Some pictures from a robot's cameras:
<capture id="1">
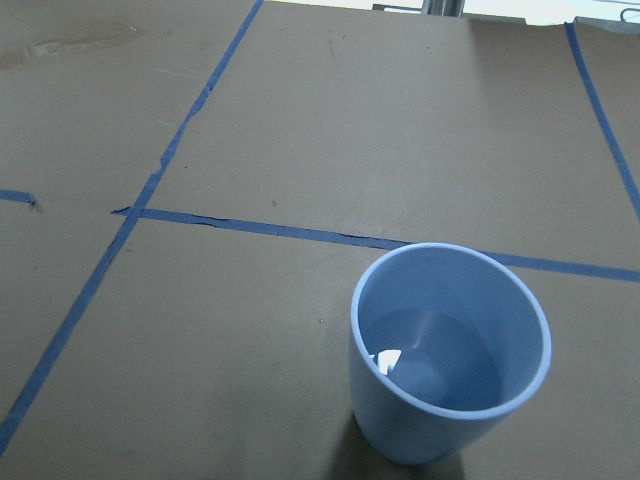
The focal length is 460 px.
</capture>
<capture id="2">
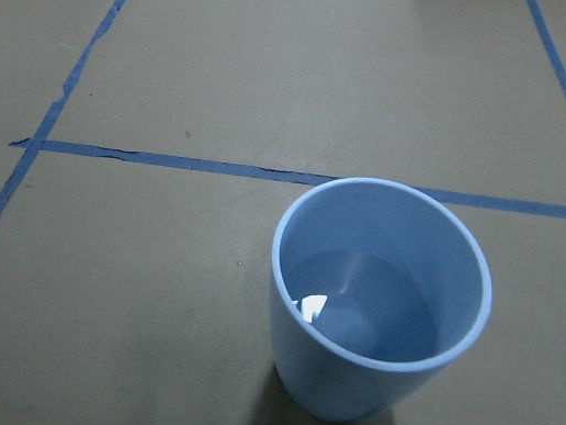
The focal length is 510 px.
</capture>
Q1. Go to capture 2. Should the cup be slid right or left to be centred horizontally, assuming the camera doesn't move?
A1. left

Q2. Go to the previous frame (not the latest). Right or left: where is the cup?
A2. right

